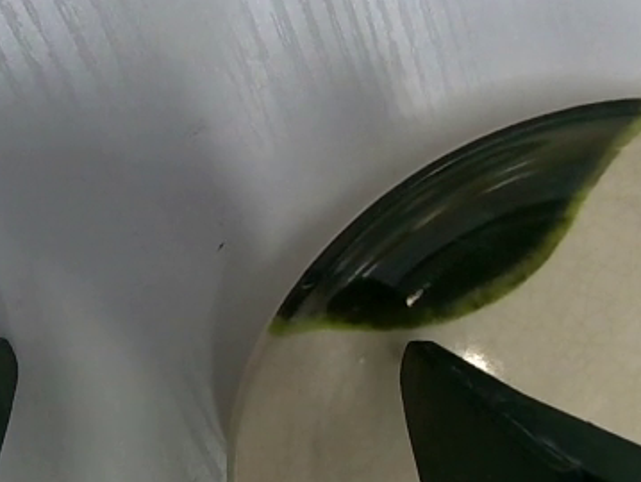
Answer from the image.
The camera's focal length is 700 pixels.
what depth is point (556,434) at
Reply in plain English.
9.4 cm from the camera.
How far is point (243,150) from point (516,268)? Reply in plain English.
It comes to 6.2 cm.
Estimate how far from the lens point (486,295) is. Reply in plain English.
Estimated at 15.1 cm.
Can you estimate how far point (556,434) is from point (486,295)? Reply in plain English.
The distance is about 5.9 cm.
